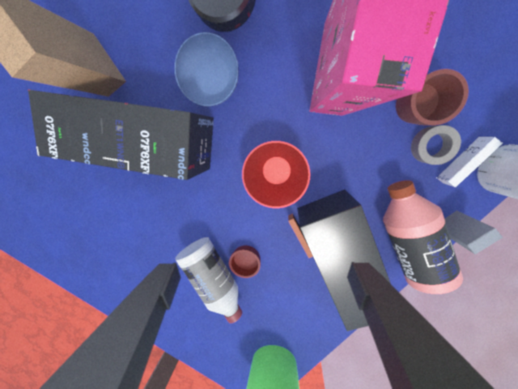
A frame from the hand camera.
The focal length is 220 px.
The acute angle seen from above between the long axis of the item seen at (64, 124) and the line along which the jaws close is 9 degrees.
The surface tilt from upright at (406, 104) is 3 degrees.
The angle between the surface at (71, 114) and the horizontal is 0 degrees.
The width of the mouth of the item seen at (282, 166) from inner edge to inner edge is 88 millimetres.
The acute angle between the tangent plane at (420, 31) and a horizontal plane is 0 degrees.
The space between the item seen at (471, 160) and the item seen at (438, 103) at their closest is 68 millimetres.
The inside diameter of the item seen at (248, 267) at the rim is 47 millimetres.
